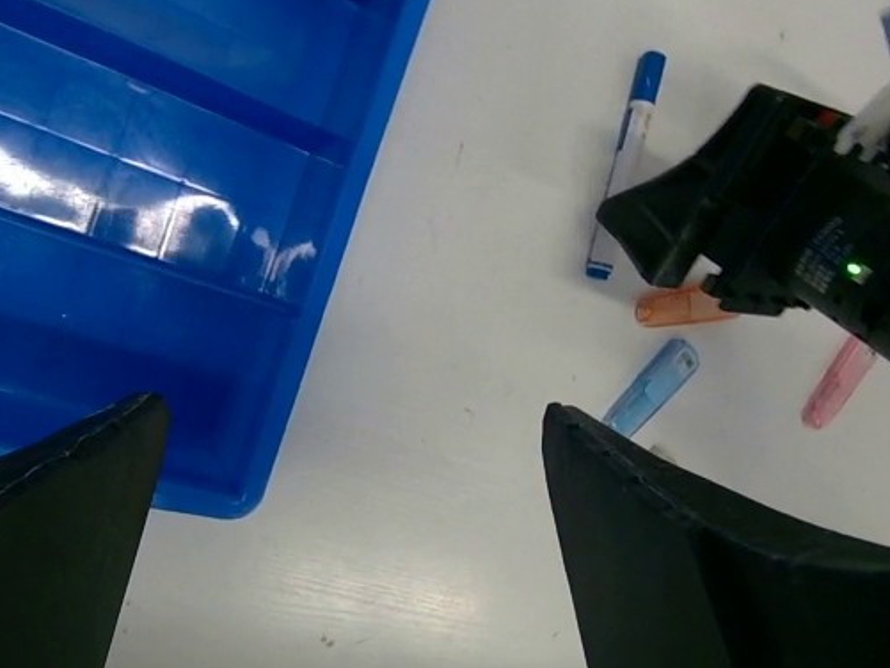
Relative to my fingertips, how far to the side is the pen at 649,71 in centimetres?
=> 17.0 to the right
need to line the fingers up with the bright blue tray at 100,116, which way, left or right?
=> left
What is the remaining forward travel for the fingers to reach the pen at 649,71 in centimetres? Just the number.
=> 31.6
